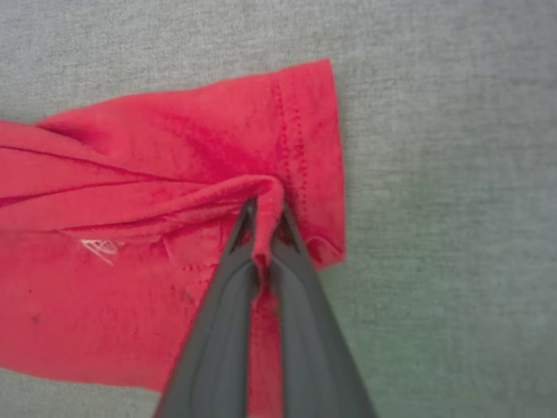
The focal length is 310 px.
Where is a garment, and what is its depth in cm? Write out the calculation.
Position in the image: (46, 227)
Edge pixels: (85, 106), (116, 384)
Size in the image = sqrt((116 - 85)^2 + (384 - 106)^2) = 280 px
Actual size ≈ 11.5 cm
Depth = focal length * actual size / size in the image = 310 * 11.5 / 280 = 12.7 cm
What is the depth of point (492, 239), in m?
0.094
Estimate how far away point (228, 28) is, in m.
0.118
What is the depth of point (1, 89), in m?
0.145
